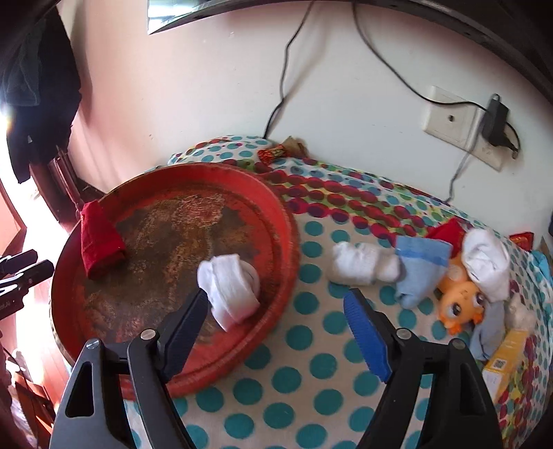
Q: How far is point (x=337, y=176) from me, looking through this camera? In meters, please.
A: 0.350
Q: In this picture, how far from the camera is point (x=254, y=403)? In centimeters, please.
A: 13.0
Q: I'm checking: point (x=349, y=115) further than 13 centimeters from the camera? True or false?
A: True
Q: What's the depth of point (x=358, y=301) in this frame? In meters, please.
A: 0.093
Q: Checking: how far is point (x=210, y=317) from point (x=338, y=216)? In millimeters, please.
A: 202
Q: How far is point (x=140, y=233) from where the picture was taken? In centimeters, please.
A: 25.4
